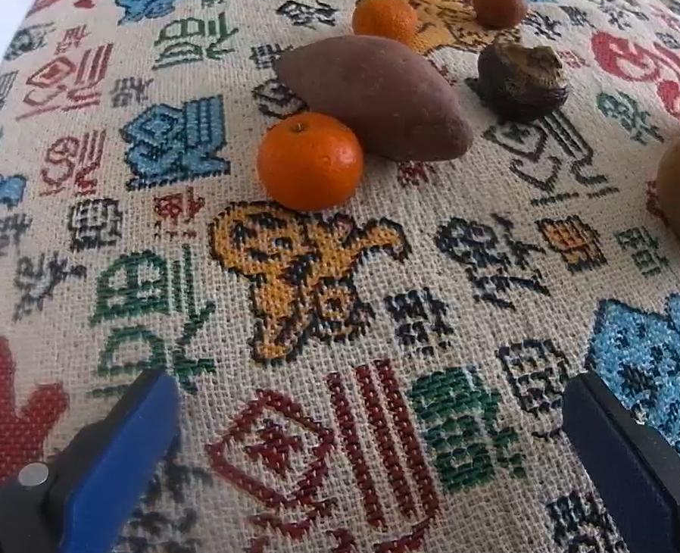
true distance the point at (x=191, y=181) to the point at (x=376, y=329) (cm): 8.4
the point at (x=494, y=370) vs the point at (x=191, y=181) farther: point at (x=191, y=181)
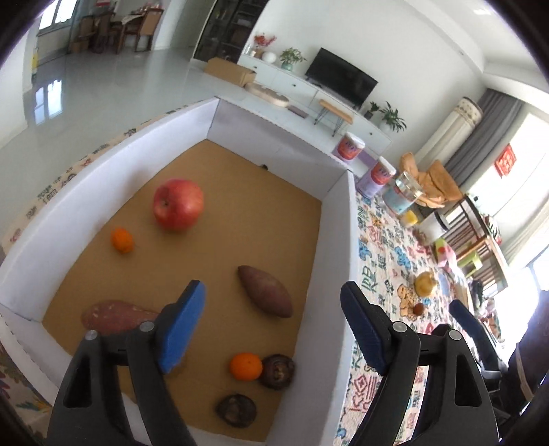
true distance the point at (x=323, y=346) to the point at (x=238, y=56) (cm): 328.7
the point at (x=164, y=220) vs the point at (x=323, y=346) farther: point at (x=164, y=220)
